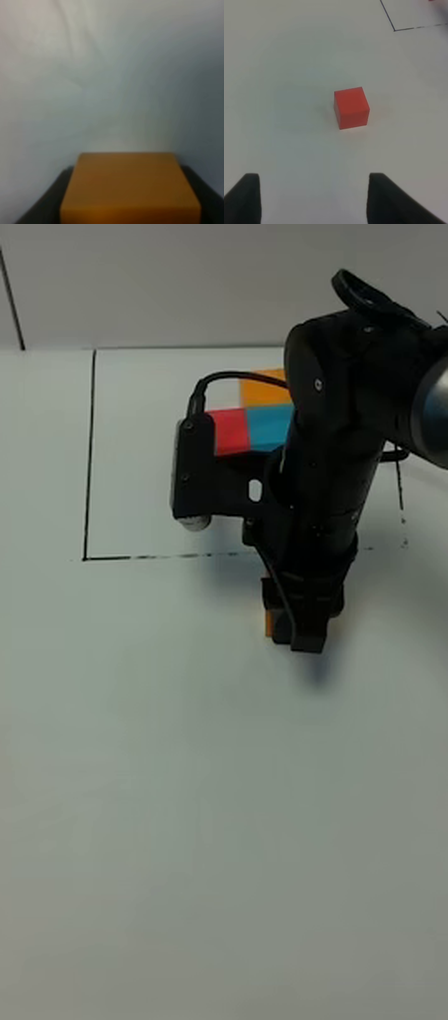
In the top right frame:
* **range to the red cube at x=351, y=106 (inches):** 14
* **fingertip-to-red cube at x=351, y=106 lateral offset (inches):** right: 2
